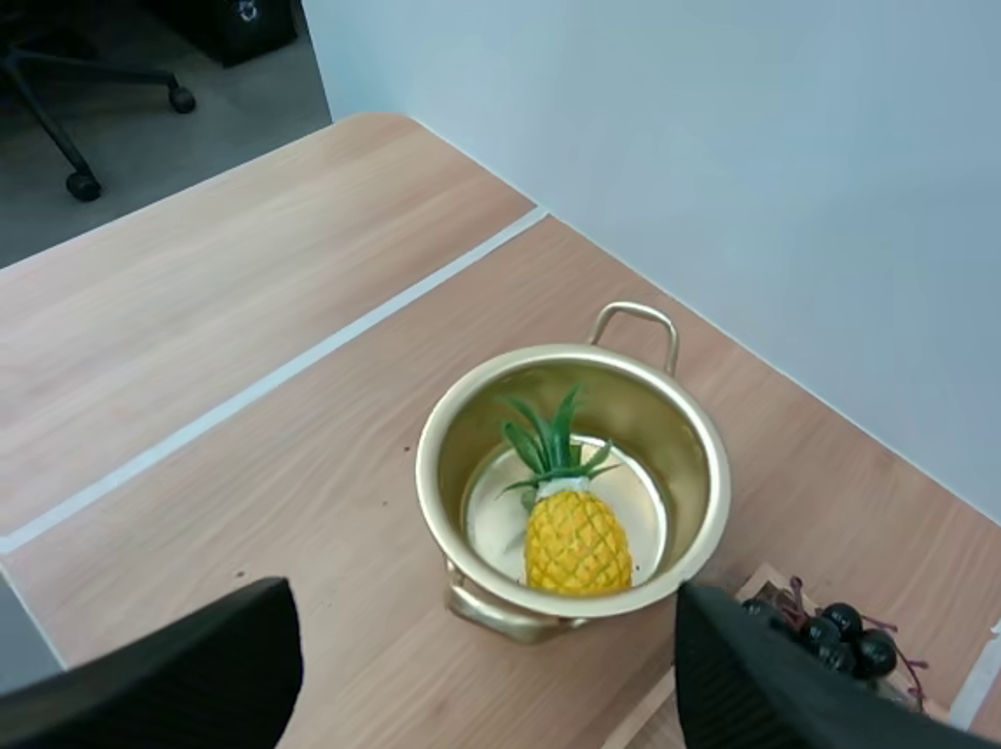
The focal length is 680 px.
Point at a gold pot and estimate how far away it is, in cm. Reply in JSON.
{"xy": [669, 487], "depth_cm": 41.4}
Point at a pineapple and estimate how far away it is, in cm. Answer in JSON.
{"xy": [577, 545], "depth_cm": 34.6}
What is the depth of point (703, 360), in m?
0.504
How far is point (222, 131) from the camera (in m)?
1.683
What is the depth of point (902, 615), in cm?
40.3
